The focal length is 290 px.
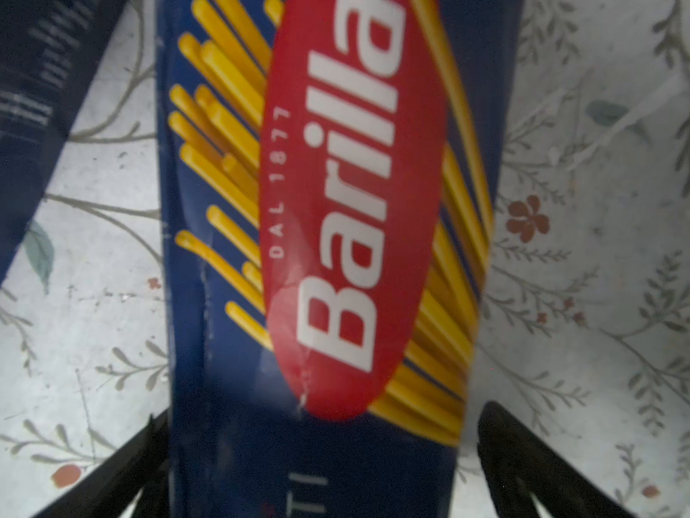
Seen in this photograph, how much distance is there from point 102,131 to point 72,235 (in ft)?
0.102

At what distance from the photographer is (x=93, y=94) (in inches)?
3.18

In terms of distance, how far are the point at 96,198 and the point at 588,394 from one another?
0.173 metres

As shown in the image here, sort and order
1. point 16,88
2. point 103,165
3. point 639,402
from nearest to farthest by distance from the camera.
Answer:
point 16,88 → point 103,165 → point 639,402

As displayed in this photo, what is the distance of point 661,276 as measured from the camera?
0.100 m

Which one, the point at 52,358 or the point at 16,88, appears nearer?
the point at 16,88

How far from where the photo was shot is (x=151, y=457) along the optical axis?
7.2cm

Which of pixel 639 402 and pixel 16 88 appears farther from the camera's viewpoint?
pixel 639 402

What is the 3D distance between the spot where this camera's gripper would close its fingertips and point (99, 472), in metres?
0.060

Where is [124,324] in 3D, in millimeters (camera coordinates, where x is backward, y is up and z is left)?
(-92, -20, 71)

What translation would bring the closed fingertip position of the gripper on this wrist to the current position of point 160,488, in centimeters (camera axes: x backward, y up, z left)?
(1.7, -1.0, 4.6)

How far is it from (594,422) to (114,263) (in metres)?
0.171

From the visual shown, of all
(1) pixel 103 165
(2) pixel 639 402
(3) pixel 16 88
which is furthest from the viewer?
(2) pixel 639 402

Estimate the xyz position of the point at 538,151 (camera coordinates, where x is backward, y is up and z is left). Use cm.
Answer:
(-9.1, 3.1, -6.0)

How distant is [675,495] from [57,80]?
0.779ft

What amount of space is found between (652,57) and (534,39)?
3.7 centimetres

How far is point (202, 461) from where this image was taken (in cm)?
6.3

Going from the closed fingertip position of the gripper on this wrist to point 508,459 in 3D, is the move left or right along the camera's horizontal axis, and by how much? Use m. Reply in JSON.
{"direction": "right", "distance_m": 0.050}

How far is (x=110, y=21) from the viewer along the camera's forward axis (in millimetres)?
76

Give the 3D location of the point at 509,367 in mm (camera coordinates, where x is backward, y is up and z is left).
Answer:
(-102, -35, -56)

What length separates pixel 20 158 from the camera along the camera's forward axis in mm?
73

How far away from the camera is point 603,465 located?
0.110 metres

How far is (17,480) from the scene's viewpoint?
0.098m

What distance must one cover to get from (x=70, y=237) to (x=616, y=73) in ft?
0.567

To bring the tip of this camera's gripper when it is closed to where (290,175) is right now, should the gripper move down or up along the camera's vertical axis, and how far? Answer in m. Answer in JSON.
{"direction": "up", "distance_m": 0.063}

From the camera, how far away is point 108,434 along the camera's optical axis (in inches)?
3.83

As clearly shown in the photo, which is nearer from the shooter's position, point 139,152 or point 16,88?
point 16,88
